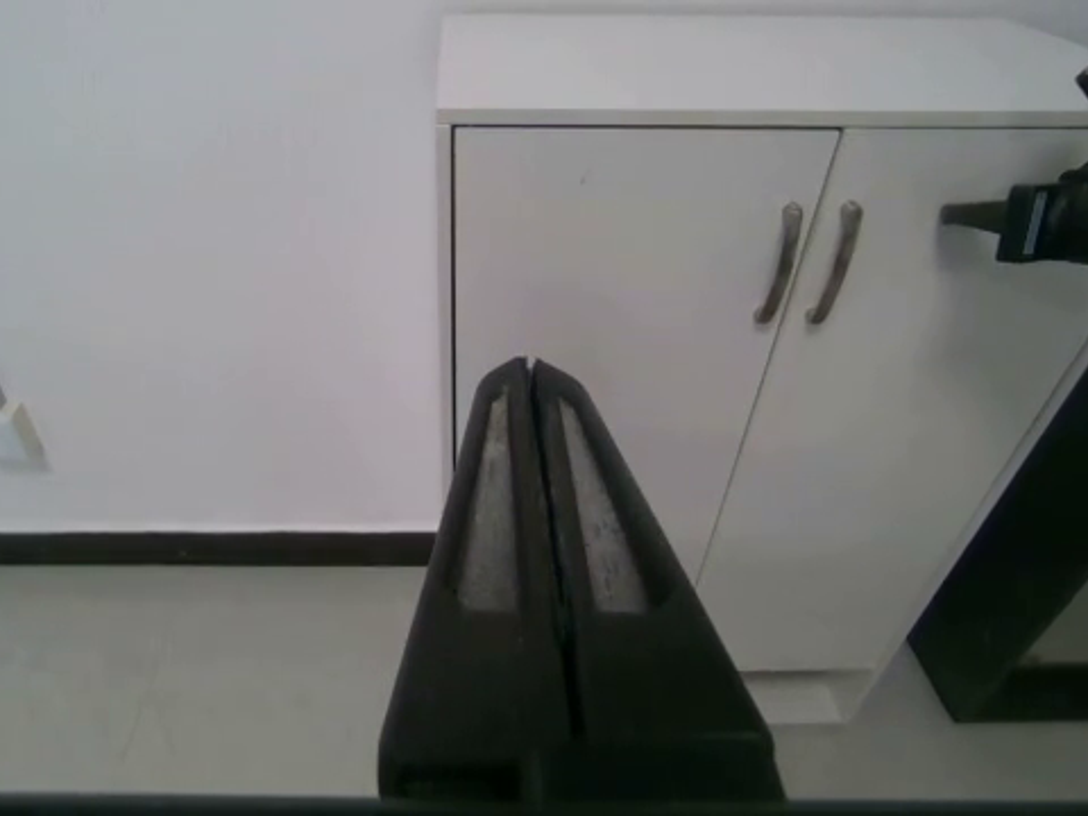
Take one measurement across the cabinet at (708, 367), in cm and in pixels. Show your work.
True size ≈ 46.4 cm
Endpoints: (446, 364), (1076, 372)
Size in pixels = √((1076 - 446)² + (372 - 364)²) = 630 px
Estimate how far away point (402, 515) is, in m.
1.000
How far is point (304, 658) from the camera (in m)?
0.947
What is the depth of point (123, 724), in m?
0.885
